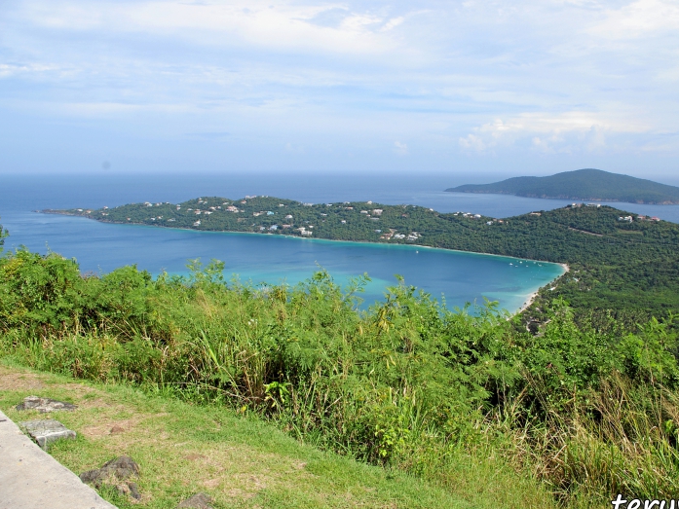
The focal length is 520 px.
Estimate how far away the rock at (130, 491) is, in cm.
226.6
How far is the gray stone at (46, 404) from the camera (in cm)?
329.9
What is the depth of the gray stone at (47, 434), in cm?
280.3
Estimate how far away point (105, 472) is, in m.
2.400
